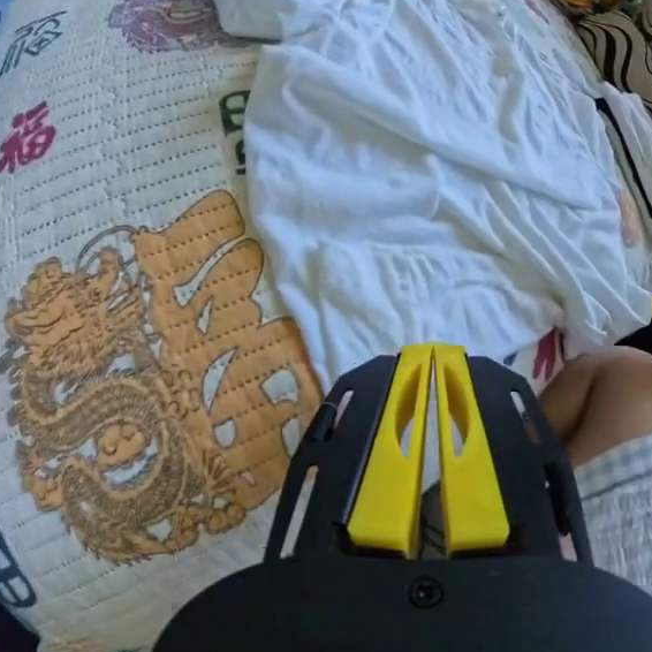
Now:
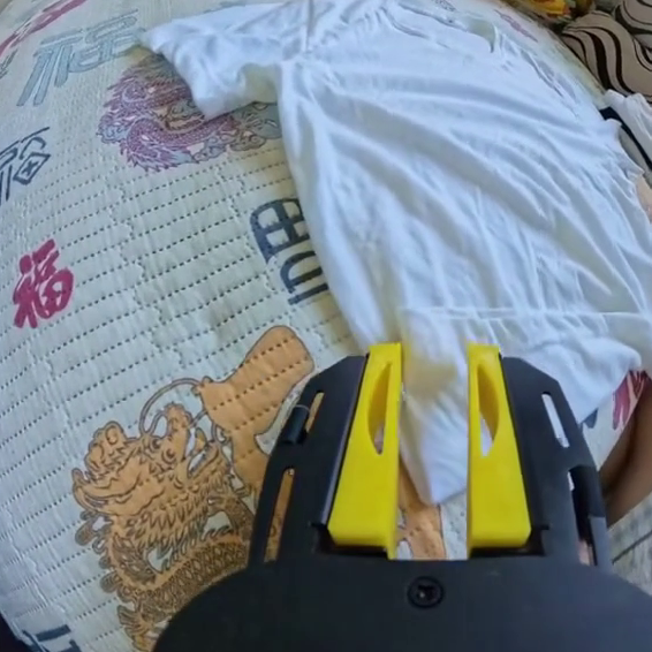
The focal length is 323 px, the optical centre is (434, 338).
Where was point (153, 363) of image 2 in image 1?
[101, 209]
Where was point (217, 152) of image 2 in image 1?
[205, 45]
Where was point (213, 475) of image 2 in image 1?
[129, 317]
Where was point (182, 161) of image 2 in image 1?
[173, 47]
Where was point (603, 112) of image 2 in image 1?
[595, 101]
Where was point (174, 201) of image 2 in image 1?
[157, 78]
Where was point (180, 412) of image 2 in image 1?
[113, 256]
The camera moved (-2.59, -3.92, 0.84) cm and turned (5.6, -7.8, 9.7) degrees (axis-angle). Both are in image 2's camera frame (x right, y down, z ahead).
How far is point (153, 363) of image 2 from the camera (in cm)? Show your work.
Match in image 1: (101, 209)
Lens distortion: too large to triangulate
Depth ~ 12.3 cm
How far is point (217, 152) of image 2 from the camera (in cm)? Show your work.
Match in image 1: (205, 45)
Lens distortion: too large to triangulate
Depth ~ 15.7 cm
